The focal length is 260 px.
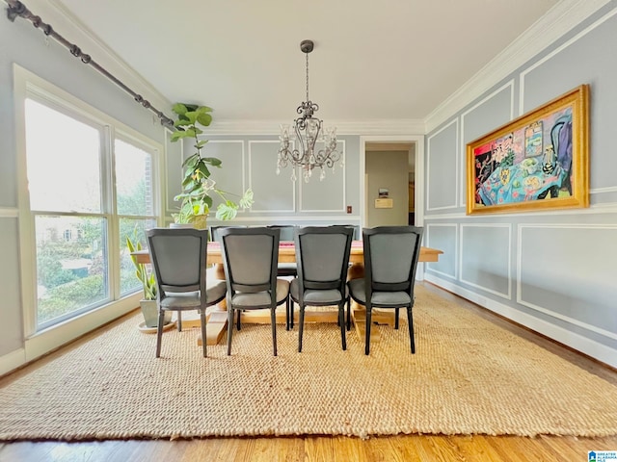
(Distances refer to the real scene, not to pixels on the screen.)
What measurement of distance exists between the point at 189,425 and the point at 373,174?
5.45 metres

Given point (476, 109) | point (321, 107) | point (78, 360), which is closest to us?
point (78, 360)

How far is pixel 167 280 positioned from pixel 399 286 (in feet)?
5.34

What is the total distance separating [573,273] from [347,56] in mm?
2545

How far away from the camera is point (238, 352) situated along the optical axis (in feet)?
6.10

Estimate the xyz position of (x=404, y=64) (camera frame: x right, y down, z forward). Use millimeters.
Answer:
(955, -1656, 2551)

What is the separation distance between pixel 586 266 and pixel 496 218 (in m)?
0.90

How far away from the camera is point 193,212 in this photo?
2740 millimetres

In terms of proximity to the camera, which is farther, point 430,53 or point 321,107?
point 321,107

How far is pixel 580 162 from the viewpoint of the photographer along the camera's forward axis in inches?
69.5

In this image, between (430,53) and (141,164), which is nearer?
(430,53)

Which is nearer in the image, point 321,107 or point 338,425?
point 338,425

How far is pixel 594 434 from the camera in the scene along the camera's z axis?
3.70 feet

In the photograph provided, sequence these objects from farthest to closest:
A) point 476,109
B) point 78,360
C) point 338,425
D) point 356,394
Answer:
point 476,109
point 78,360
point 356,394
point 338,425

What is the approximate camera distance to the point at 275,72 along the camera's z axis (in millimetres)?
2648

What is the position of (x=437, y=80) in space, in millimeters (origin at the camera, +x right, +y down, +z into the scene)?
(1438, -1686, 2863)

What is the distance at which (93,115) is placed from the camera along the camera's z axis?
7.56 feet

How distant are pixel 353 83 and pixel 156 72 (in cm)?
209

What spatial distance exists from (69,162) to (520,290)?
409 cm

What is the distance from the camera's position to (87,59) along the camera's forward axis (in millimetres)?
2062

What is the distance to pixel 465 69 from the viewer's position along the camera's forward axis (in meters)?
2.66

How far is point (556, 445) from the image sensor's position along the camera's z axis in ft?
3.57

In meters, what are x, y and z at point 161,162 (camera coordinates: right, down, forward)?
(-1.96, -0.92, 3.42)
